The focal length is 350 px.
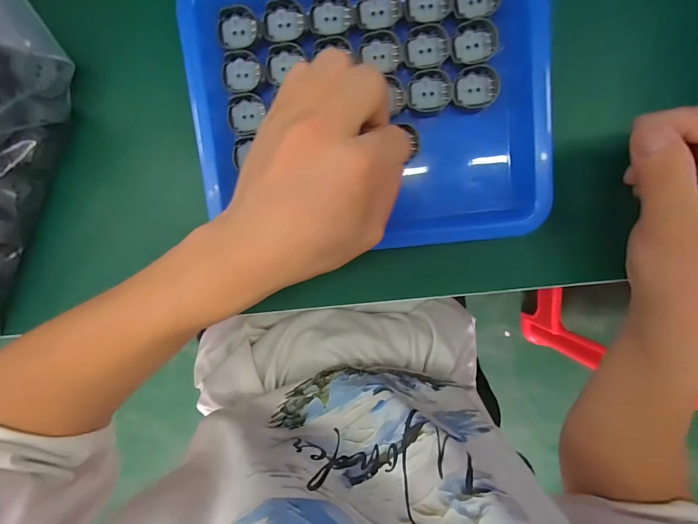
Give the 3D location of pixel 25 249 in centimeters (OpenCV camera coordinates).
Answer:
(-23.7, -0.9, 25.5)

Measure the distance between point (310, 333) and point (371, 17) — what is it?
278 mm

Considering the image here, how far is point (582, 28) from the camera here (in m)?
0.31

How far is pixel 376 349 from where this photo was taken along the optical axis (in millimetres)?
351

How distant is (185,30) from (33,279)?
214 millimetres

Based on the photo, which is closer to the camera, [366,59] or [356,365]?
[366,59]

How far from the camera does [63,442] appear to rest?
0.22 meters

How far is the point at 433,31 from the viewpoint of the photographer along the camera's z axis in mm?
221

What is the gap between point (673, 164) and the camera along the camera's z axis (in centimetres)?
17.9

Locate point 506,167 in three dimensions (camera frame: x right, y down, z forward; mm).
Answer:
(104, -62, 229)

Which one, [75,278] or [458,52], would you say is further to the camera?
[75,278]

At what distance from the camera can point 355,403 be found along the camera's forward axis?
284mm

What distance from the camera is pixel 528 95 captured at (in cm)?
21.3

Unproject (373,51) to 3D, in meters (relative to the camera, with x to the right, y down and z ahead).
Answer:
(0.016, -0.136, 0.225)

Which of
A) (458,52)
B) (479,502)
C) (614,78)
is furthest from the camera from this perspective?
(614,78)

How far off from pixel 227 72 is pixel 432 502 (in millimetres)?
301

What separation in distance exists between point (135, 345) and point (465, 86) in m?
0.25

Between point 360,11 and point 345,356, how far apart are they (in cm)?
28.5

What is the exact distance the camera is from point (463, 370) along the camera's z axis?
388 millimetres

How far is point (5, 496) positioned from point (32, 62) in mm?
248

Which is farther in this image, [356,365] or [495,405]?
[495,405]

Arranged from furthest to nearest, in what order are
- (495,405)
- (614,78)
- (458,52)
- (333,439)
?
(495,405) → (614,78) → (333,439) → (458,52)

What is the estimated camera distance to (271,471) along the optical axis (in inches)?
8.40
